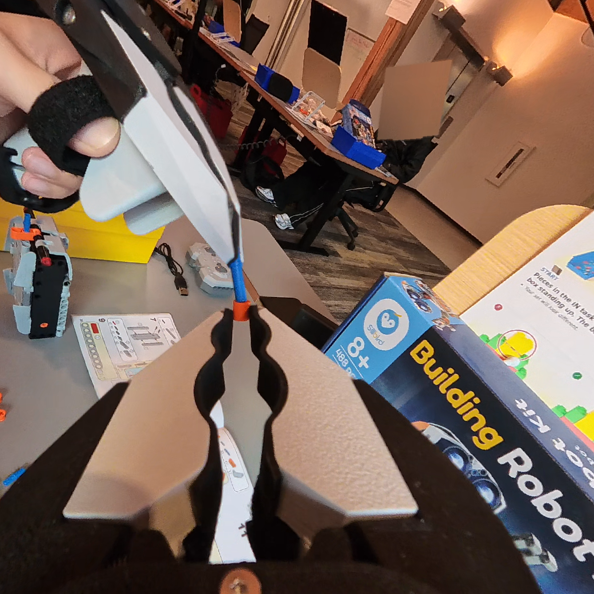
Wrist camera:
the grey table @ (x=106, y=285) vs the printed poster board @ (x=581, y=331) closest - the printed poster board
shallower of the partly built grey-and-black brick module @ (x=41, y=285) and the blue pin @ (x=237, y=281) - the blue pin
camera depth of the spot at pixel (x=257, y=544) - 30.0 centimeters
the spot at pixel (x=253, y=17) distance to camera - 441.3 centimeters
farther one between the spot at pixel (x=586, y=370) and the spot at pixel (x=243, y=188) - the spot at pixel (x=243, y=188)
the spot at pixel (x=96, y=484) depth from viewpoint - 6.0 centimeters
